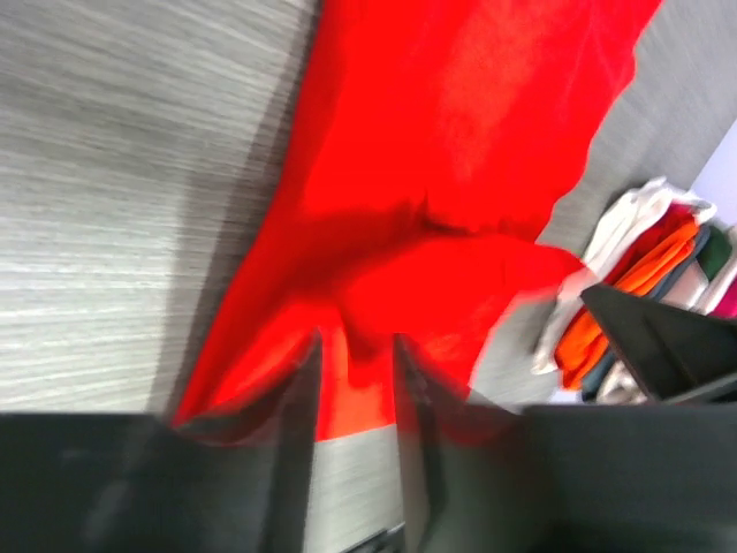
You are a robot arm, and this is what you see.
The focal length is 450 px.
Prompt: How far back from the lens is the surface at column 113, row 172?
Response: around 14.9 centimeters

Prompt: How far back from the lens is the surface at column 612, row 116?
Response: around 35.1 centimeters

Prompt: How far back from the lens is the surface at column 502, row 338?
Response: around 44.8 centimeters

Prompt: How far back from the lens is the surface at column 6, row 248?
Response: around 14.0 centimeters

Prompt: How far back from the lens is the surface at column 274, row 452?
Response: around 6.2 centimeters

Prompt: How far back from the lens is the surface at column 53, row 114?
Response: around 13.0 centimeters

